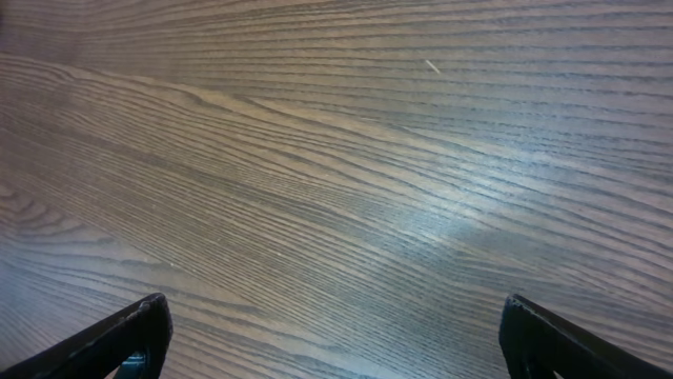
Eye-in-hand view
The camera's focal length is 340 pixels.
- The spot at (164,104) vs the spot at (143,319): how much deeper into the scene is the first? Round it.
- 25 cm
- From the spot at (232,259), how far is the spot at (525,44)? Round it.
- 27 cm
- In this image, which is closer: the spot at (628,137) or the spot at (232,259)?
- The spot at (628,137)
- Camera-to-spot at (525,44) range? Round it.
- 22 cm
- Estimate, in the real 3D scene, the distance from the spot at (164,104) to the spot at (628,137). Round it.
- 37 cm
